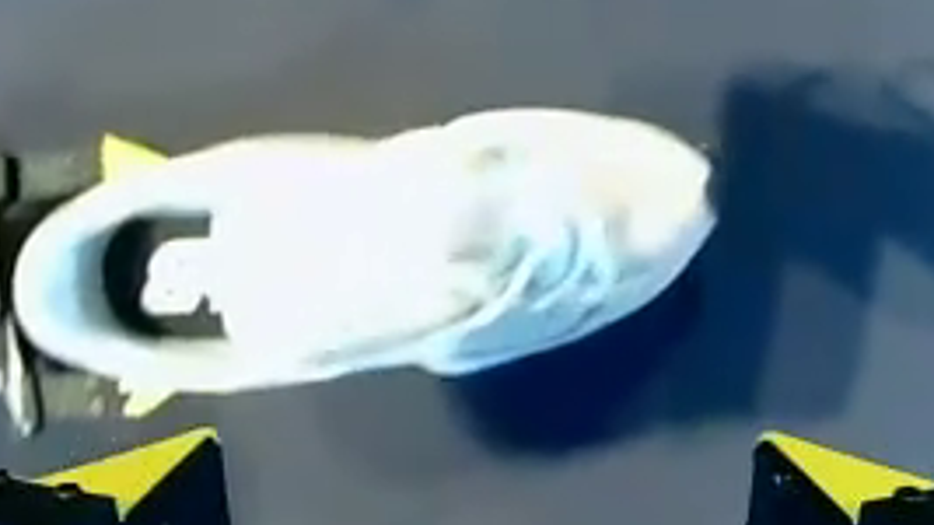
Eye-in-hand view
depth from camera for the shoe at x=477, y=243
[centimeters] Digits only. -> 25.5
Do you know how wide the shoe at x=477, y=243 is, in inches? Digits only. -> 3.2
